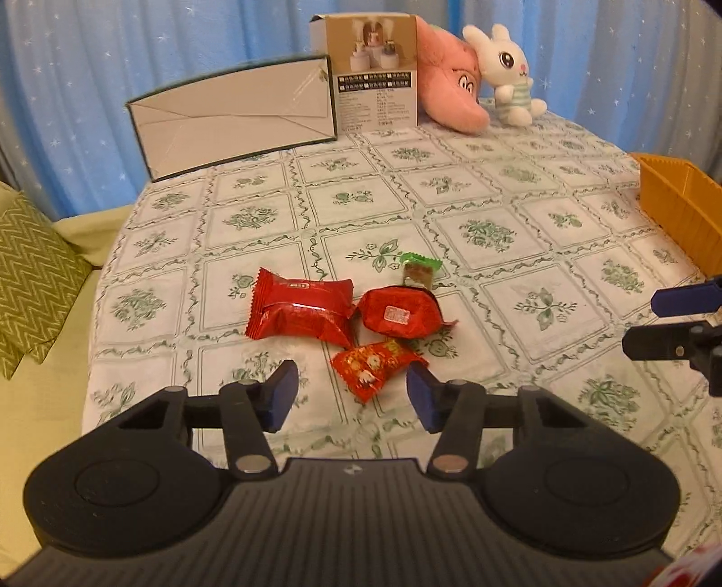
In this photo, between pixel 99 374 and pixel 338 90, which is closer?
pixel 99 374

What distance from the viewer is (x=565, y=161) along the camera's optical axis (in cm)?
39.2

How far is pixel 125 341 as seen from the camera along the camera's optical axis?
21.2 centimetres

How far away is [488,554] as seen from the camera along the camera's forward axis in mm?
36

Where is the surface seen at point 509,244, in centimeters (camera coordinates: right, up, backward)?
(13.6, 3.5, -27.0)

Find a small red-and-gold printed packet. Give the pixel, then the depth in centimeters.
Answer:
[377, 363], 17.6 centimeters

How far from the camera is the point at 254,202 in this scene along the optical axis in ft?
1.094

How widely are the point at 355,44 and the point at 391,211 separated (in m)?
0.272

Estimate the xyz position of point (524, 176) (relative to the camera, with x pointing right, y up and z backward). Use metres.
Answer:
(0.206, 0.129, -0.352)

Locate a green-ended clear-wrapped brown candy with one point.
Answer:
[417, 270]

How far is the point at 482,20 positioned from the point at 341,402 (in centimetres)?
78.1

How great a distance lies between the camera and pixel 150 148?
14.63 inches

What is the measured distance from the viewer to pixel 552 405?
0.257 ft

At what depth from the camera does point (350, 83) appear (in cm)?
41.6

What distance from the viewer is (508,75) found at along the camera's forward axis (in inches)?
16.75

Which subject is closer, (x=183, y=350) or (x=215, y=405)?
(x=215, y=405)

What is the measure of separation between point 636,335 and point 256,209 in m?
0.330

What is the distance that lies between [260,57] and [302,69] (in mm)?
415

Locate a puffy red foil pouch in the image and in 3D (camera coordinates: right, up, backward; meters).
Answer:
(299, 308), at (-0.031, -0.014, -0.198)

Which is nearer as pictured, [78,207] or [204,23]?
[204,23]
